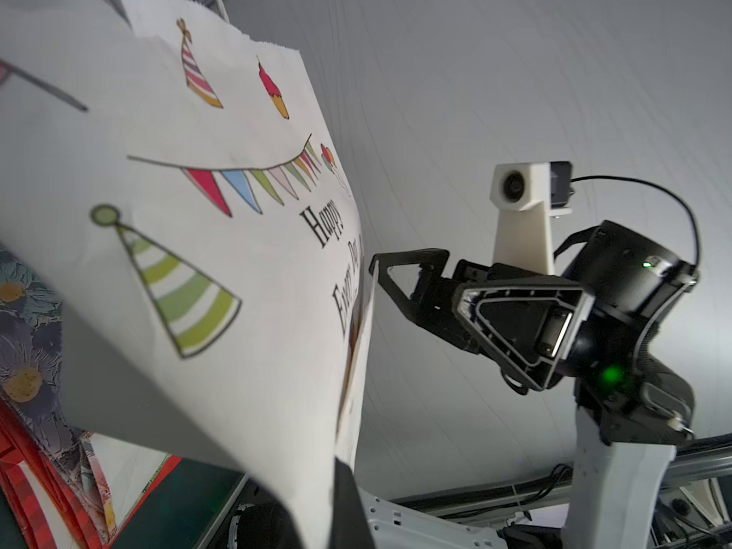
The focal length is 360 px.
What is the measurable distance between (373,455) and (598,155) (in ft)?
2.12

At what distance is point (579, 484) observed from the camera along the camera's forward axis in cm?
36.3

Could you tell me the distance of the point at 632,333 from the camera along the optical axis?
296 millimetres

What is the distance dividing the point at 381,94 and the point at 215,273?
0.65 meters

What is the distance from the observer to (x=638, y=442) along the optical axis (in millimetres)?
317

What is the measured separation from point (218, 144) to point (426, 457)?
75.8 centimetres

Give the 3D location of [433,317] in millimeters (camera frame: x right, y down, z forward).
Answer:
(56, 35, 315)

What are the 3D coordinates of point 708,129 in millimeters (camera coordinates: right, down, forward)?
(505, -202, 602)

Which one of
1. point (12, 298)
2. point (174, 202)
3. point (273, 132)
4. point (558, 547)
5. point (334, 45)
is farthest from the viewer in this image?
point (334, 45)

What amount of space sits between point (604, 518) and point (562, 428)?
382mm

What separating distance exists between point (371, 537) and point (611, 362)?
30.7 cm

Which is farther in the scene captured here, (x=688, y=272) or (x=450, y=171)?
(x=450, y=171)

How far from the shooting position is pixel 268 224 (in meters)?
0.09

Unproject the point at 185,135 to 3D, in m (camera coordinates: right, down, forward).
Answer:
(-0.041, -0.029, 0.077)

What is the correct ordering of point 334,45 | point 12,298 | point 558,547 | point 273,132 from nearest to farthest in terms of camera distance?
point 273,132 → point 12,298 → point 558,547 → point 334,45

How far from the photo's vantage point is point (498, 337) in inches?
9.74

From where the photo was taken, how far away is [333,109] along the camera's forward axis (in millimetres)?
656

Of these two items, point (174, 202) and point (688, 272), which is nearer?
point (174, 202)

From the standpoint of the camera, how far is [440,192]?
656mm

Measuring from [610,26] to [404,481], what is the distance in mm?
818

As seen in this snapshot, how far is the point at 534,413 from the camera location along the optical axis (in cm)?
69.0

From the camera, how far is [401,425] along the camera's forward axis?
72.8 cm
